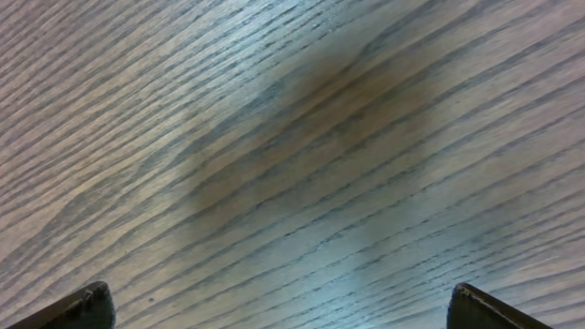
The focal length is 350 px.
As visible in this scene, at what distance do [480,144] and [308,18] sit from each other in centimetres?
8.2

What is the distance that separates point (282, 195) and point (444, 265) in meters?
0.08

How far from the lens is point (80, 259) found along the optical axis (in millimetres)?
169

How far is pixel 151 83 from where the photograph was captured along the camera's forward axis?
14.2cm

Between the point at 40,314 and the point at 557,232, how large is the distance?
0.18 m

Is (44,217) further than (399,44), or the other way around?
(44,217)

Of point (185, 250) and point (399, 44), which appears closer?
point (399, 44)

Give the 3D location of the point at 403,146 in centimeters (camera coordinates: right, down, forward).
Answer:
(4.4, -0.7, 14.0)

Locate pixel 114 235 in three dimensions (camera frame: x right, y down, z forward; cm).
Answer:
(-8.6, 3.4, 16.3)

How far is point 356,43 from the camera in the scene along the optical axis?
131mm

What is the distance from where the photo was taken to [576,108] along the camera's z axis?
0.13 meters

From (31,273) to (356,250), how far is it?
6.59 inches

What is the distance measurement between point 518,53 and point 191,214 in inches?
5.70

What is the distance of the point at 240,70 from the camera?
13.7 cm

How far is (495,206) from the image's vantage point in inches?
5.67

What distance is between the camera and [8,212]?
6.49 inches

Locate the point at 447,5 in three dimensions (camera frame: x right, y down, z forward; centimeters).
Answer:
(5.5, -5.6, 12.6)

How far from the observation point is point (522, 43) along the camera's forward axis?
127mm

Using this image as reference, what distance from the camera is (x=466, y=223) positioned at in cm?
14.7

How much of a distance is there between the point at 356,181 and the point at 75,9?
133 millimetres
